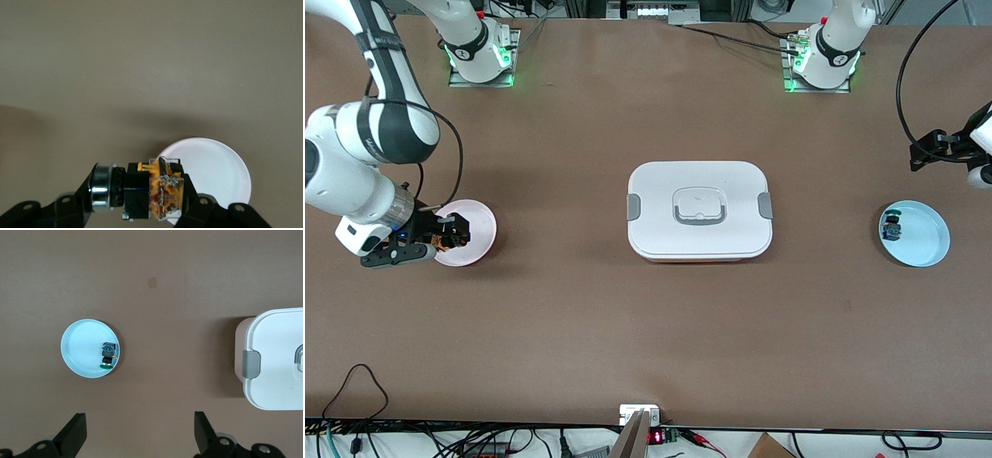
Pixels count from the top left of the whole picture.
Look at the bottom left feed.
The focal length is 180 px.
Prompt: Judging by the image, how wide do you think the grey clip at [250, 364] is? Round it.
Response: 0.04 metres

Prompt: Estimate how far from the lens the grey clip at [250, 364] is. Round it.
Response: 0.41 metres

